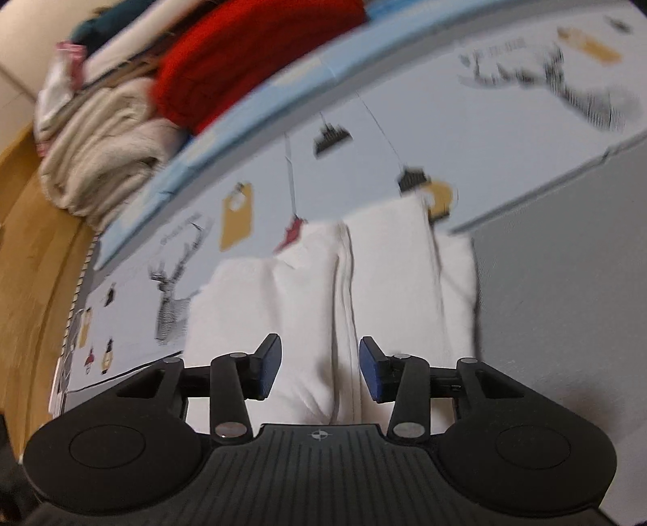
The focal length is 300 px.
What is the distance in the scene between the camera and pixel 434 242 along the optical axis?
0.23m

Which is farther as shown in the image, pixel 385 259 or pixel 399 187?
pixel 399 187

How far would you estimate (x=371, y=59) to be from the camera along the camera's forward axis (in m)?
0.46

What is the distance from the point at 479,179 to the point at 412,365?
8.47 inches

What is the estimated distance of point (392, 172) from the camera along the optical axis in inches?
11.70

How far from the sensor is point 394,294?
20.1 cm

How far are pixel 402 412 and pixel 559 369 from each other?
153 mm

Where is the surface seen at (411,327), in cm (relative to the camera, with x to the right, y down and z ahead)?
(5.6, 3.5, 18.0)

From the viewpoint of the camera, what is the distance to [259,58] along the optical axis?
58.8 centimetres

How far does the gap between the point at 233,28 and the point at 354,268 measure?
0.64 m

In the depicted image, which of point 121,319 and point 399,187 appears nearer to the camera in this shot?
point 399,187

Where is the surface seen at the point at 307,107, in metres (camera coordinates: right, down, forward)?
(-0.025, -0.293, 0.485)

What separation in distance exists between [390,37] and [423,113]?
0.29 m

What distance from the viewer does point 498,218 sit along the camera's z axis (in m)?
0.21

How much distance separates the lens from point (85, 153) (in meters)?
0.69

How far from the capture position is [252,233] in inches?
15.07

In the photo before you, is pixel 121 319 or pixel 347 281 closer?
pixel 347 281
